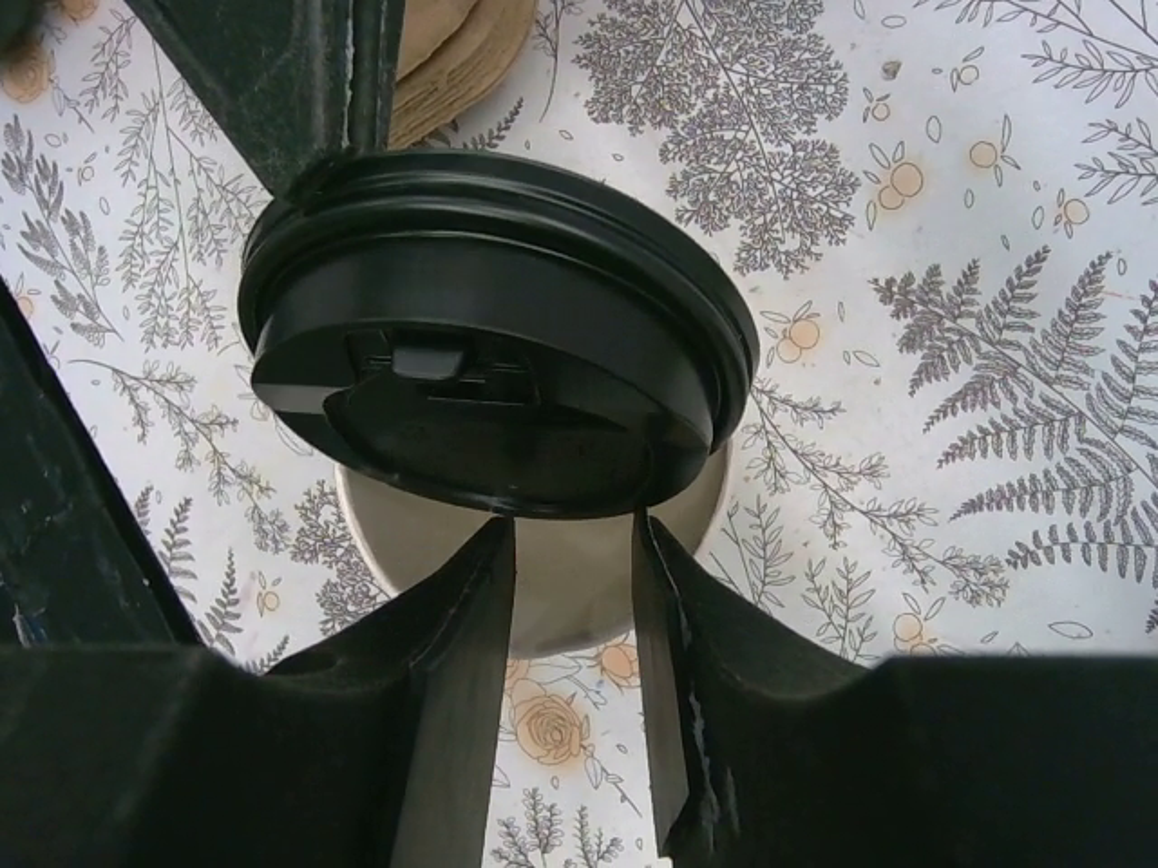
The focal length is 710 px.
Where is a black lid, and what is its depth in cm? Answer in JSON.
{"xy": [484, 330], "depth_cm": 8.9}
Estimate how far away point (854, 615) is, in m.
0.24
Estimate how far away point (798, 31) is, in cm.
24.1
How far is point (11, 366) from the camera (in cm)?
32.1
